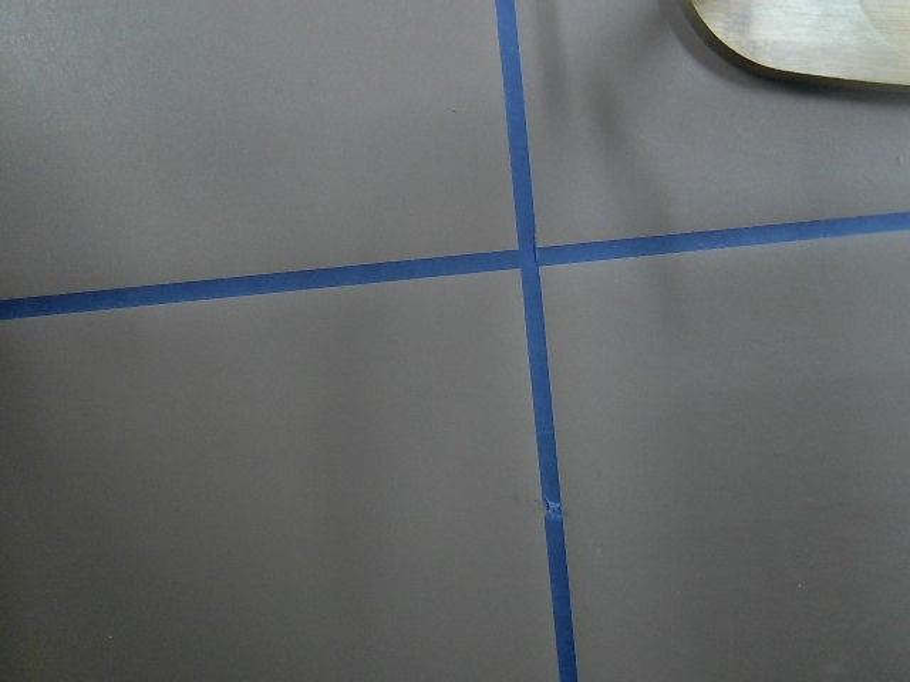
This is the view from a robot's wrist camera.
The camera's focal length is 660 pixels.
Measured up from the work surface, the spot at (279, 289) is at 0.0 centimeters.
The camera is 34.2 centimeters above the work surface.
